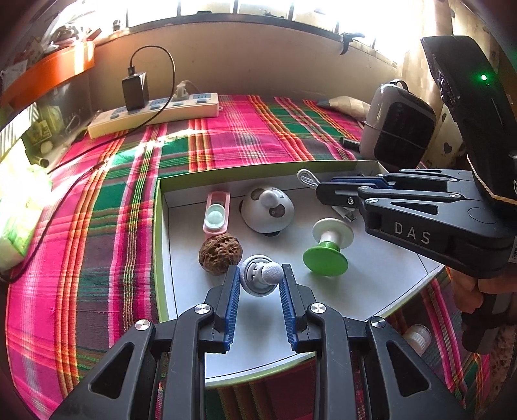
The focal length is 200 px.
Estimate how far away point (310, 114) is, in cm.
36.5
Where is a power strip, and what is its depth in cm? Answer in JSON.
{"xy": [153, 110], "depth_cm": 26.1}
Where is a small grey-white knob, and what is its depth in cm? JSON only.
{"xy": [262, 277], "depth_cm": 10.3}
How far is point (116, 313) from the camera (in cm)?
10.5
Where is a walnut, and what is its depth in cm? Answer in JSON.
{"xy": [220, 253], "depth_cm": 12.1}
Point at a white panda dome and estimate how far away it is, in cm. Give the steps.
Pixel: (268, 211)
Edges: (248, 192), (286, 227)
Apparent span = sqrt((286 - 248)^2 + (227 - 192)^2) = 52 px
Actual span: about 4.3 cm
Distance = focal length * actual span / apparent span = 200 * 4.3 / 52 = 16.5 cm
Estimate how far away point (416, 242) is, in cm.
6.7
